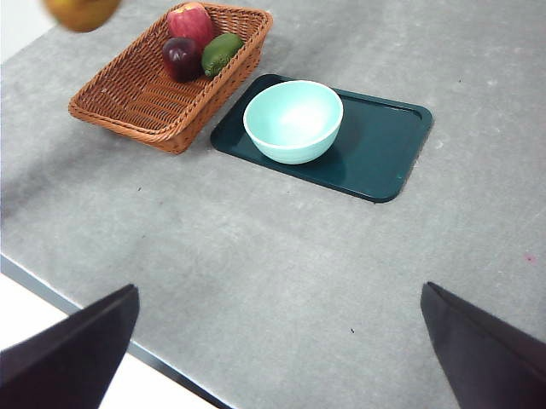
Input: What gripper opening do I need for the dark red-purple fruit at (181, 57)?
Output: 2 inches
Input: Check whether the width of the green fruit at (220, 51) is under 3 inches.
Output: yes
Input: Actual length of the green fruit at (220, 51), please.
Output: 3 inches
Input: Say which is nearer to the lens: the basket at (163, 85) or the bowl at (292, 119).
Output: the bowl
